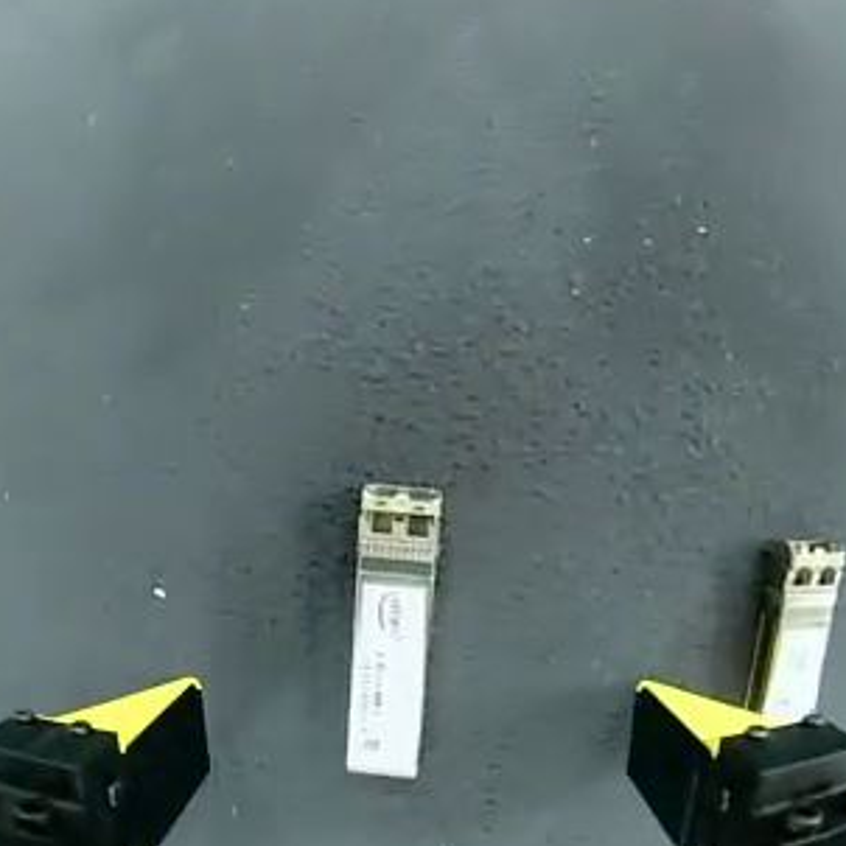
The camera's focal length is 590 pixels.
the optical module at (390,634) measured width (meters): 0.014
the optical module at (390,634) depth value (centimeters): 10.5
